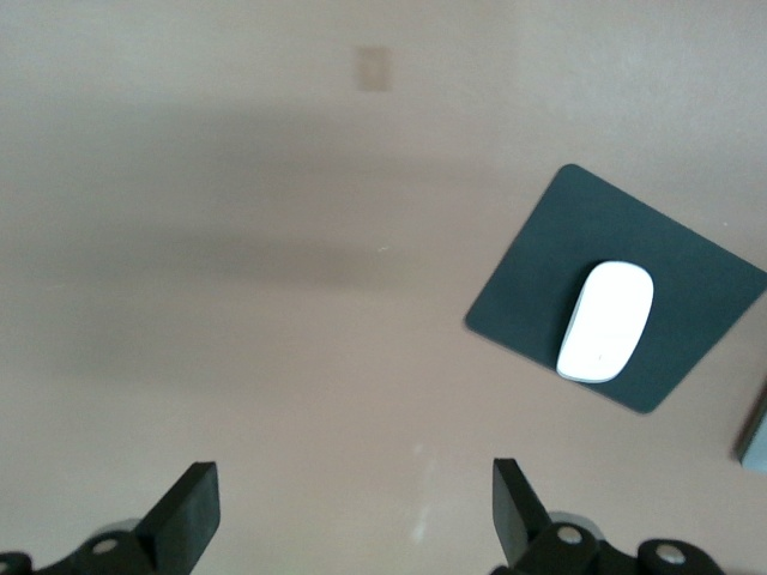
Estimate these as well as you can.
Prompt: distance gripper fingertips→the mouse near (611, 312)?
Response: 29 cm

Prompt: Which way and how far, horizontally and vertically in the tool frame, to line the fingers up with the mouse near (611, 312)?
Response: 19 cm right, 3 cm up

